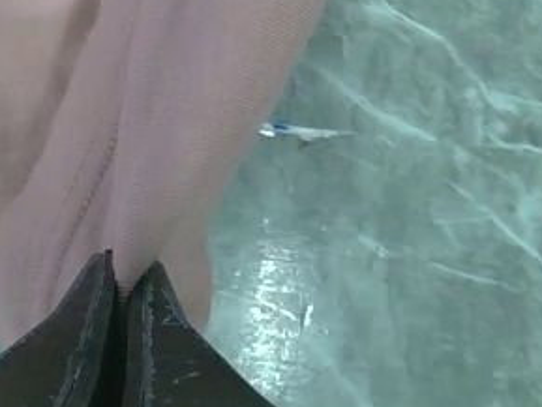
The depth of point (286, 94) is 22 centimetres.
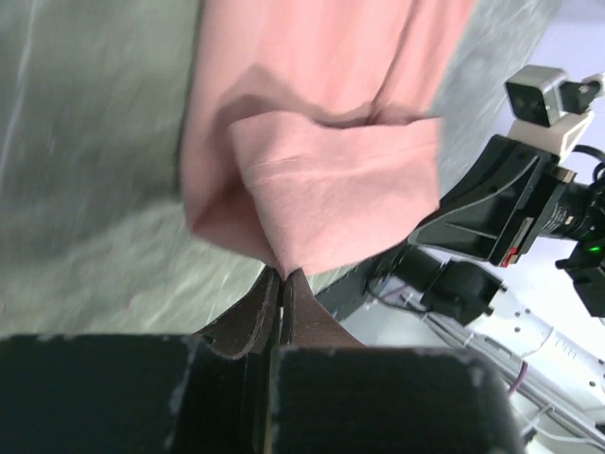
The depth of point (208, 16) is 13 centimetres.
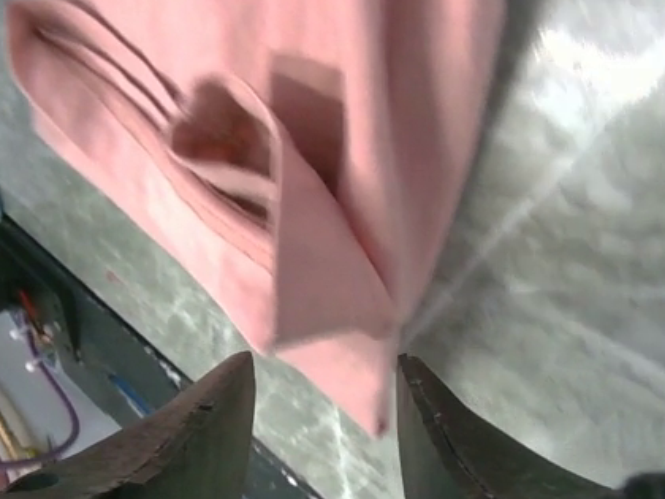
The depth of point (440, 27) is 14 centimetres.
